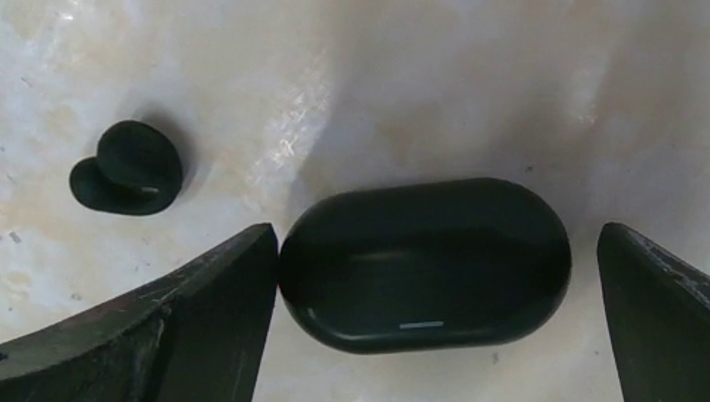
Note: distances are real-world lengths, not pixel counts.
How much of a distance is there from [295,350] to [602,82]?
108mm

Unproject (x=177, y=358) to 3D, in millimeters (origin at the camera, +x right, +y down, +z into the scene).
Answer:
(-25, 23, 99)

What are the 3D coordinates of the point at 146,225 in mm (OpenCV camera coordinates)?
(-53, 6, 175)

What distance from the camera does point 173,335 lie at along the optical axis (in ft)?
0.319

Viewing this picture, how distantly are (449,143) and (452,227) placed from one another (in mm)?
23

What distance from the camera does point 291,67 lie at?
0.487 ft

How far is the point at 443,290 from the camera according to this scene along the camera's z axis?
135 millimetres

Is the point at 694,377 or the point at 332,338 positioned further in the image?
the point at 332,338

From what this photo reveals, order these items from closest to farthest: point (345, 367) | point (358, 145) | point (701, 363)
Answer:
point (701, 363) → point (358, 145) → point (345, 367)

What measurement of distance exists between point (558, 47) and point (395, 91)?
0.126 feet

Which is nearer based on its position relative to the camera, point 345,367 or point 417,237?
point 417,237

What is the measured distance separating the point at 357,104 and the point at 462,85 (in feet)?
0.082

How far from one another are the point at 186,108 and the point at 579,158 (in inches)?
3.72

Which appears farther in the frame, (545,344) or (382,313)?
(545,344)

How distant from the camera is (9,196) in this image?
0.593 feet

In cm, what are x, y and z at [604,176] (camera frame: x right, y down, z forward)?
(5.8, -0.6, 14.2)

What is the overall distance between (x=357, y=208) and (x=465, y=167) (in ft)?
0.093

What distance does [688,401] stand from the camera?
3.54 inches

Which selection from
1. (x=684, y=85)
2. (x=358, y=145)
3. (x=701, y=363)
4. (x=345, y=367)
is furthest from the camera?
(x=345, y=367)

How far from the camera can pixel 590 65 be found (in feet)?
0.433

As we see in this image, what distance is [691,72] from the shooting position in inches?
5.01

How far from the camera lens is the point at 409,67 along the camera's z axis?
14.2 cm

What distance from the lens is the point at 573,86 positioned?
13.5cm
